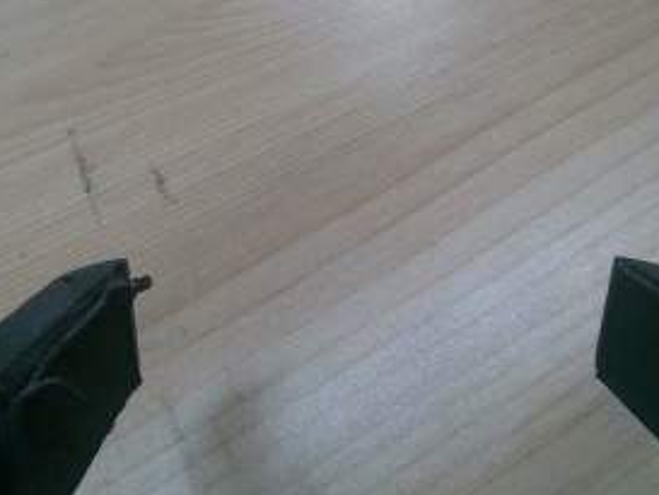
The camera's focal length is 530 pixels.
How far back from the spot at [358, 305] is the spot at [435, 51] along the optical axis (mm)? Roughly is fine.
By about 40 mm.

Compared with the spot at [442, 315], is the spot at [32, 479] closer to the camera?
Yes.

How far from the spot at [442, 315] is the spot at [517, 211] (mm)? Roughly is fine.
Around 37 mm.

Given 120 mm, is the spot at [102, 406] nearer the camera than that?
Yes.

For this image, determine the depth of the spot at [517, 211]. (in mm) Roughly is fine.
It's about 142 mm away.

distance the spot at [435, 51] and the spot at [32, 479]
(in mm) Roughly is fine.
That's roughly 161 mm.

Checking: how far is the spot at [172, 416] from my camera right now (mm)? Roughly is fine.
It's 124 mm away.

